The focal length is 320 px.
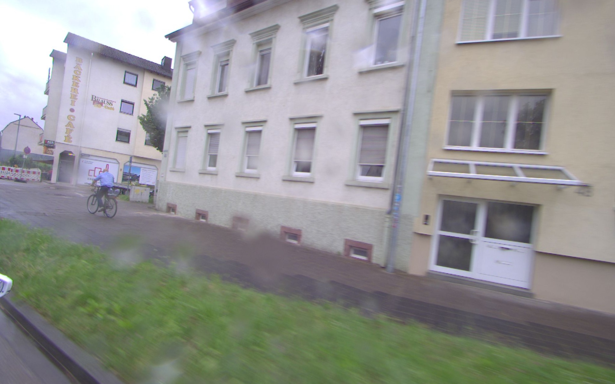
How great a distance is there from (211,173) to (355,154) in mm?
7142

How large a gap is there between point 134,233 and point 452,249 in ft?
28.3

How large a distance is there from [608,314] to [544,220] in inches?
86.1

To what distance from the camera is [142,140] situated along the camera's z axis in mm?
32345

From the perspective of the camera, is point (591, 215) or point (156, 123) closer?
point (591, 215)

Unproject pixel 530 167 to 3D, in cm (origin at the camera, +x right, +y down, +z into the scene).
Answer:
(514, -73, 732)

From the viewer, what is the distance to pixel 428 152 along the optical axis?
8.28 m

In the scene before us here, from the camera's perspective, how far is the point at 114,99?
30.9 meters

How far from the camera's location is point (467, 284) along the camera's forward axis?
769 centimetres

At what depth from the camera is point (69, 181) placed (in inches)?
1335

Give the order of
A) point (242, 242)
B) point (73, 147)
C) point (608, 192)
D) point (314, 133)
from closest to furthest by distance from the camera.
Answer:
point (608, 192), point (242, 242), point (314, 133), point (73, 147)

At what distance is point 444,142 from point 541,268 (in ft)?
11.7

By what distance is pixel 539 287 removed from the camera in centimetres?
728

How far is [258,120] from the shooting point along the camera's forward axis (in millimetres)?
12346

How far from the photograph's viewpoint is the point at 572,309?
22.0ft

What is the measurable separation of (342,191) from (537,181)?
16.3 ft

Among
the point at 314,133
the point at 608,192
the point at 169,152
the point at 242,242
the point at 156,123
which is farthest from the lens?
the point at 156,123

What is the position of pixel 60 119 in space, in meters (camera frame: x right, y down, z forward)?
(-22.04, -6.97, 28.06)

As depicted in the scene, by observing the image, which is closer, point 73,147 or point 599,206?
point 599,206

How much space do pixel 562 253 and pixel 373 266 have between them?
427cm

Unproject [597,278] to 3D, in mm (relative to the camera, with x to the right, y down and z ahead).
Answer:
(6303, 1632, 6895)

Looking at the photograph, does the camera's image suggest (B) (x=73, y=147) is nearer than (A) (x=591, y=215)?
No

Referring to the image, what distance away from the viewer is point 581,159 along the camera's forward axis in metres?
7.02
